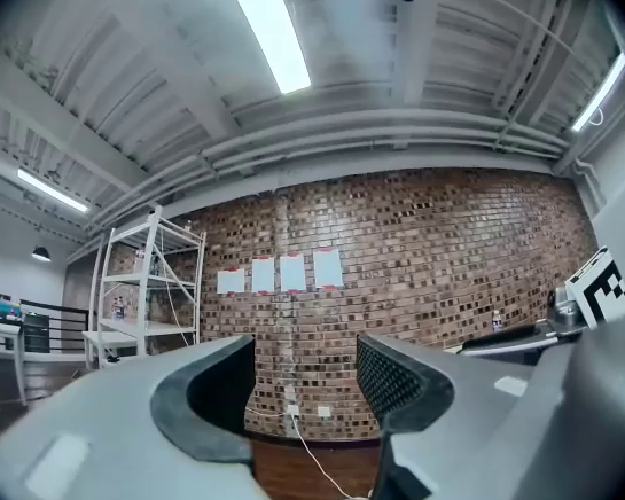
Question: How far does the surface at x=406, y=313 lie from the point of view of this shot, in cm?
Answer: Approx. 115 cm.

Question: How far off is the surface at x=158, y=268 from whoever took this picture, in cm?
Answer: Approx. 142 cm.

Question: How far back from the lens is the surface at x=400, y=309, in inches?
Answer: Approx. 46 in.

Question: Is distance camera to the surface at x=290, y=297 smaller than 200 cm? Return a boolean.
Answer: True

